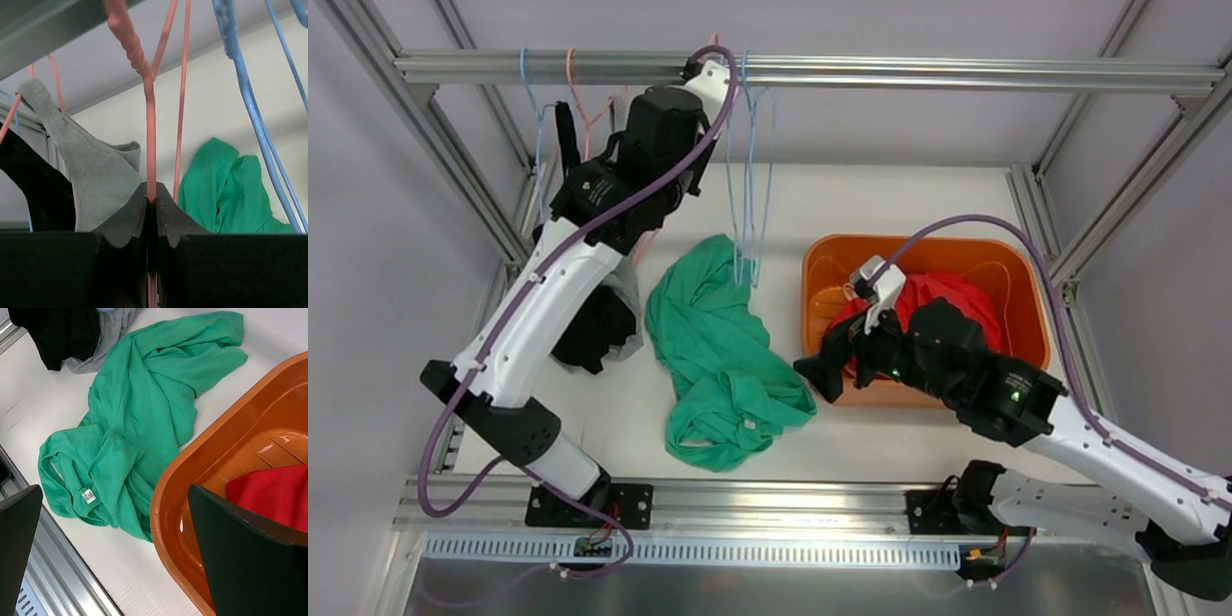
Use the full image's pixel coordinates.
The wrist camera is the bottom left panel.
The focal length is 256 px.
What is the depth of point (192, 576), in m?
0.251
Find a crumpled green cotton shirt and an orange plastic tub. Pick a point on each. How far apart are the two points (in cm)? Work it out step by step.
Crumpled green cotton shirt: pixel (141, 419), depth ≈ 41.1 cm
Orange plastic tub: pixel (200, 465), depth ≈ 29.2 cm
Difference in the image plane ≈ 9.1 cm
Depth difference = 41.1 − 29.2 = 11.9 cm
Total distance = √(difference in the image plane² + depth difference²) = √(9.1² + 11.9²) = 15.0 cm
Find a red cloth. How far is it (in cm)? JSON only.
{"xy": [279, 498], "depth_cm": 26.3}
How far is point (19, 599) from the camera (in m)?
0.401
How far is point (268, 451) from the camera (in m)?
0.362
